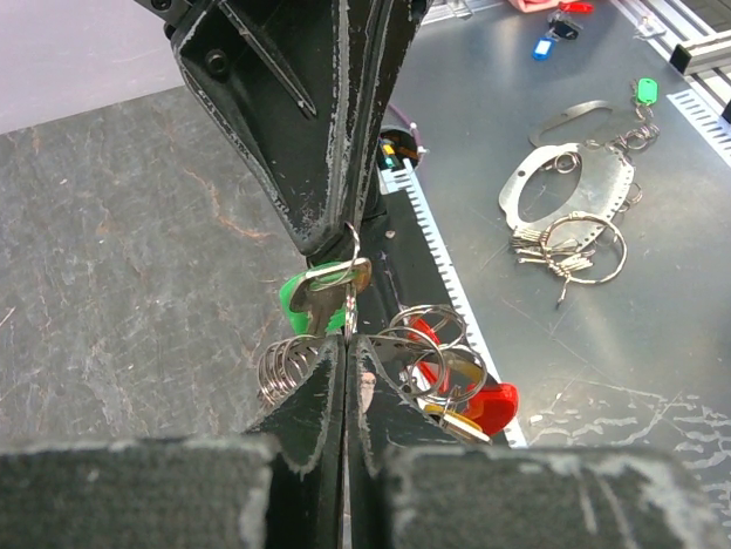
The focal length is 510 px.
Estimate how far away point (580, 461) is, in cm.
3.3
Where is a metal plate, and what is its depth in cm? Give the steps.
Position in the image: (599, 194)
Edges: (500, 195), (632, 173)
Apparent size = sqrt((632 - 500)**2 + (195 - 173)**2) = 134 px
True size ~ 14.5 cm
Depth = focal length * true size / apparent size = 510 * 14.5 / 134 = 55.2 cm
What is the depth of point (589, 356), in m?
0.469
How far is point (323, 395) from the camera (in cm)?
10.0
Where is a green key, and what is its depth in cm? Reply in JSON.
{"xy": [647, 88], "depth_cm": 63.9}
